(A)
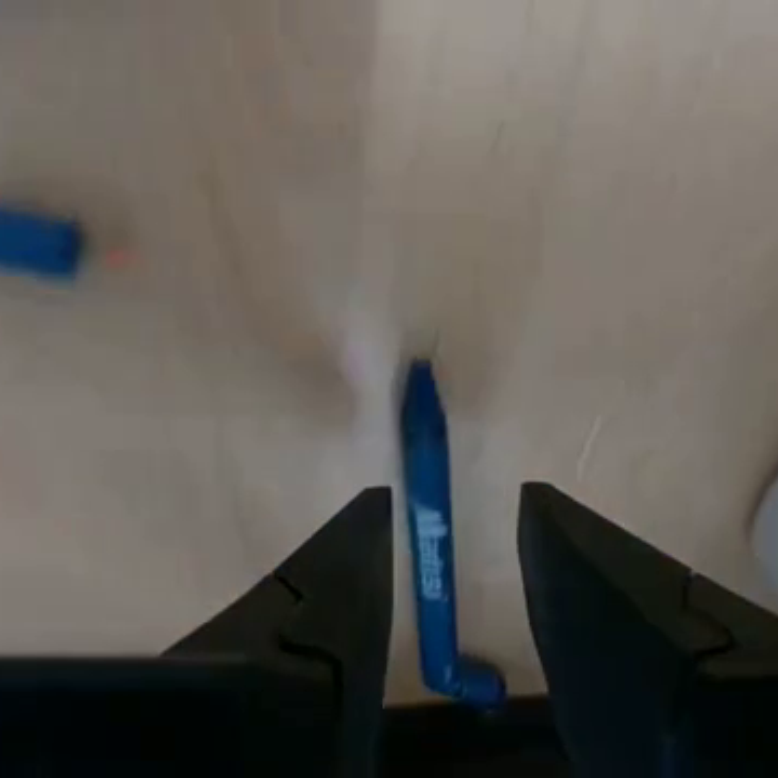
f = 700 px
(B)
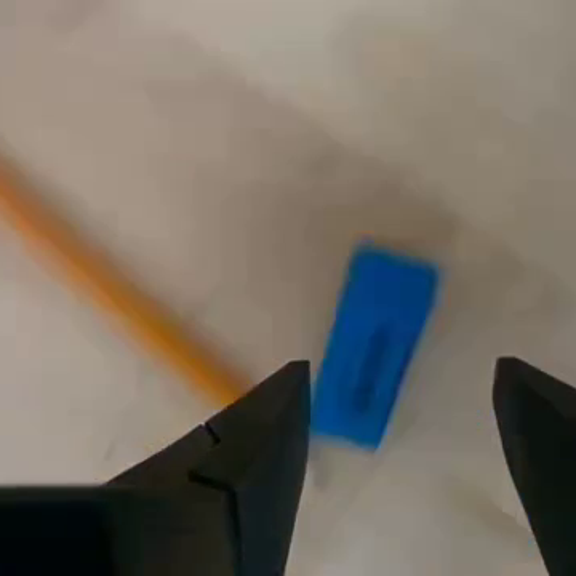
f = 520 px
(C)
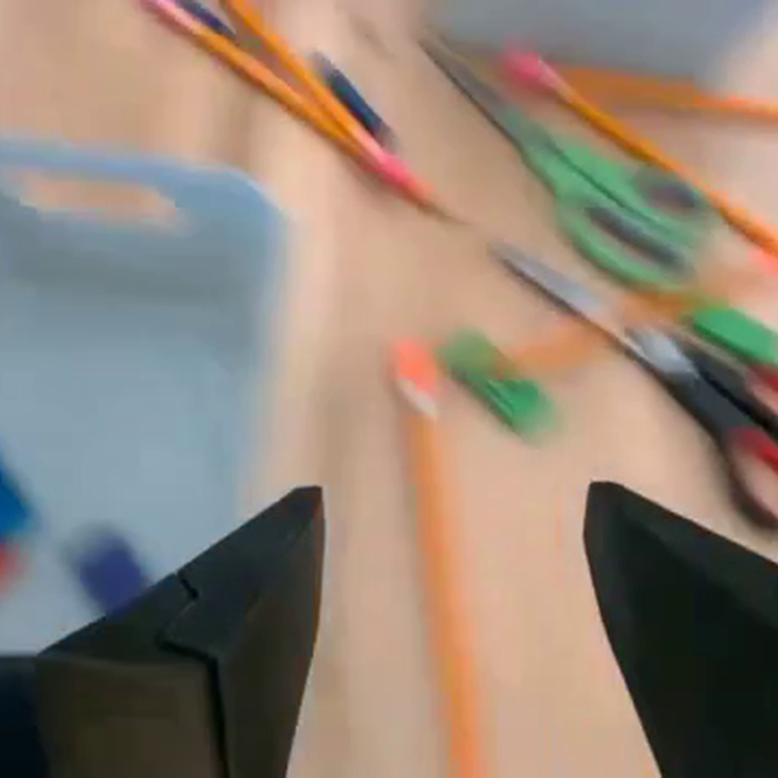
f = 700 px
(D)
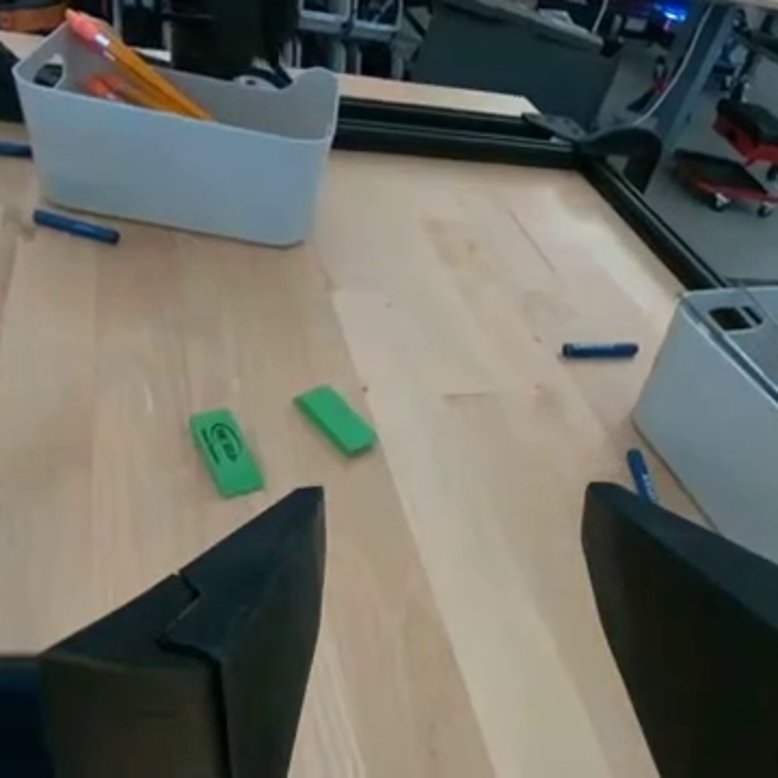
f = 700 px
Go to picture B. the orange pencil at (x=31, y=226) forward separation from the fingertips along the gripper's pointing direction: 3.5 cm.
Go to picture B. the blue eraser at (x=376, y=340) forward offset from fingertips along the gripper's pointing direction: 2.4 cm.
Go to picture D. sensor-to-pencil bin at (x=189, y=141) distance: 42.1 cm.
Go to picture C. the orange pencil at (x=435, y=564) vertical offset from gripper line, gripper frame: Down 10.1 cm.
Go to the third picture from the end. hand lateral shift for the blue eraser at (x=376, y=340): Left 0.4 cm.
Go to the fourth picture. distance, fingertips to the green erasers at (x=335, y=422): 25.7 cm.
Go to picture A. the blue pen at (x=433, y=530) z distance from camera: 12.6 cm.
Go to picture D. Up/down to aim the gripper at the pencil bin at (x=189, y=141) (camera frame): Up.
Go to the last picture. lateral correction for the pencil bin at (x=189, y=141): Left.
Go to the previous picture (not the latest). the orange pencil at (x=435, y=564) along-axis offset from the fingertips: 13.1 cm.
